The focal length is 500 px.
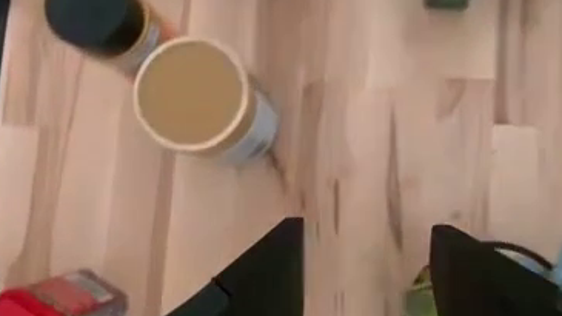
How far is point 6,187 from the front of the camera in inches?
15.26

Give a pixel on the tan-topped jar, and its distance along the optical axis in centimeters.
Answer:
[191, 94], 25.6 centimeters

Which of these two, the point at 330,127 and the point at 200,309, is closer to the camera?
the point at 200,309

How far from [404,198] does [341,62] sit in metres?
0.107

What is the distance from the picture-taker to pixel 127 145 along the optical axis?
376mm

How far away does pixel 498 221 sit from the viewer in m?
0.332

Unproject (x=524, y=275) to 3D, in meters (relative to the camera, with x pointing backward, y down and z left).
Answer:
(-0.076, 0.019, -0.039)

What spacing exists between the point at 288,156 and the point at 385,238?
89 millimetres

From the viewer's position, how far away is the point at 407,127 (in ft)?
1.135

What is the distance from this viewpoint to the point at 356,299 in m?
0.343

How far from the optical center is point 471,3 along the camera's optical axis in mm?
345

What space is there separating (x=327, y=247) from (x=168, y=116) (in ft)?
0.503

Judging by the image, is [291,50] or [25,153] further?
[25,153]

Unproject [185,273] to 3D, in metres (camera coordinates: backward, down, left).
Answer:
(-0.363, 0.083, 0.067)

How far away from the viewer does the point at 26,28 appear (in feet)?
1.293

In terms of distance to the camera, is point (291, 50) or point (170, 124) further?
point (291, 50)

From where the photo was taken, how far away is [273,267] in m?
0.080

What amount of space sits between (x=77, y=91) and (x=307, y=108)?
0.172 m
